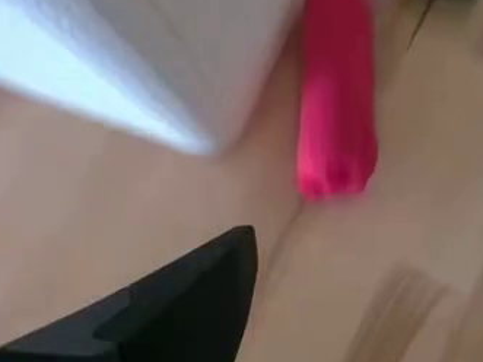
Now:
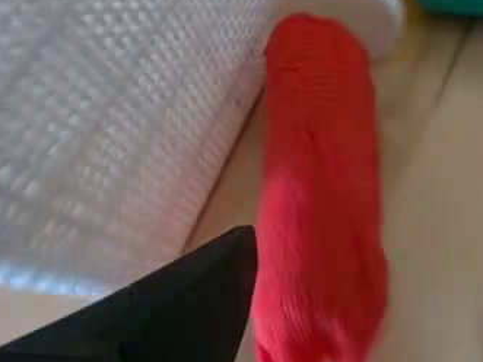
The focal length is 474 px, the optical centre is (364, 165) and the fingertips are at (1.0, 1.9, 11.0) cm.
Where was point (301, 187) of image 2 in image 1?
[331, 82]
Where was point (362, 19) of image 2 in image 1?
out of view
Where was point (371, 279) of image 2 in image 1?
[370, 138]
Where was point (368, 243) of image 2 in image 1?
[369, 115]
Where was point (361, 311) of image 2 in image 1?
[365, 157]
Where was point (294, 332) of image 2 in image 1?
[329, 165]
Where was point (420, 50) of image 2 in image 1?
[401, 8]
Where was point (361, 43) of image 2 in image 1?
[363, 0]
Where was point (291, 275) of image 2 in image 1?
[327, 133]
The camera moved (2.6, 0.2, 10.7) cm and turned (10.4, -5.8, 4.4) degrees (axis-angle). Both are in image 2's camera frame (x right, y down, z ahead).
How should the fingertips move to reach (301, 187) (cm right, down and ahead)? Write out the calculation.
Match in image 1: (331, 82)
Lens distortion: small
With the camera's turn undone = (331, 82) rotated by (-10.4, 5.8, -4.4) degrees = (376, 170)
Parallax in x = 376 - 301 = 75 px
Pixels from centre = 376 - 364 = 12 px
Depth = (focal length · move right - pixels from centre · move ahead) / parallax = (474 · 2.6 - 12 · 10.7) / 75 = (1232.4 - 128.4) / 75 = 1104 / 75 = 14.7 cm
Right of the camera = (x - centre x) · depth / focal length = (301 - 364) · 14.7 / 474 = -2.0 cm
Down from the camera = (y - centre y) · depth / focal length = (187 - 165) · 14.7 / 474 = 0.7 cm
From the fingertips = (right, down, depth) - fingertips = (-2.0, 0.7, 14.7) - (1.0, 1.9, 11.0) = (-3.0, -1.2, 3.7) cm
Between the fingers? no
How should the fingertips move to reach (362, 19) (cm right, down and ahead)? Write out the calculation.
Match in image 1: out of view, so can't triangulate
Depth ≈ 18.7 cm
Right of the camera = (x - centre x) · depth / focal length = (362 - 364) · 18.7 / 474 = -0.1 cm
Down from the camera = (y - centre y) · depth / focal length = (19 - 165) · 18.7 / 474 = -5.8 cm
From the fingertips = (right, down, depth) - fingertips = (-0.1, -5.8, 18.7) - (1.0, 1.9, 11.0) = (-1.1, -7.7, 7.7) cm
Between the fingers? no
